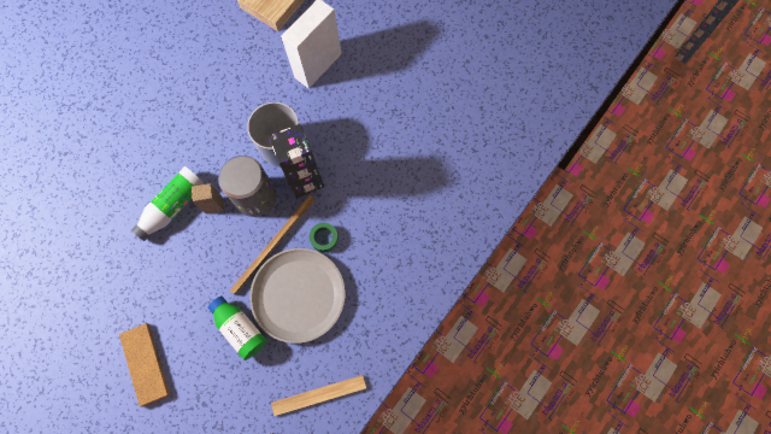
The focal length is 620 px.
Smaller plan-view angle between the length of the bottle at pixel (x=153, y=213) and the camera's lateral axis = 51 degrees
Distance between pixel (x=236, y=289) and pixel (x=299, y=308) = 109 mm
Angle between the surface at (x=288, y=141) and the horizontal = 0 degrees
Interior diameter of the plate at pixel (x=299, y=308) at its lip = 152 mm
